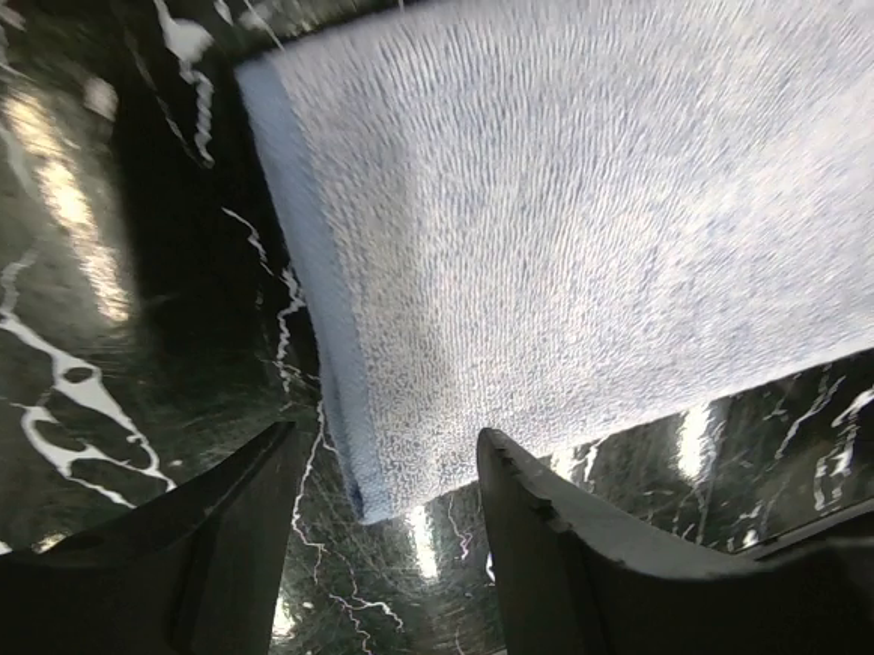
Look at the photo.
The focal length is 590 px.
Operator: Before grasping the towel located at <575, 222>, should you move the gripper right?
A: Yes B: No
Robot: A
Operator: Forward distance along the gripper's axis, fingertips to the towel located at <575, 222>?
A: 3.6 centimetres B: 2.2 centimetres
Robot: A
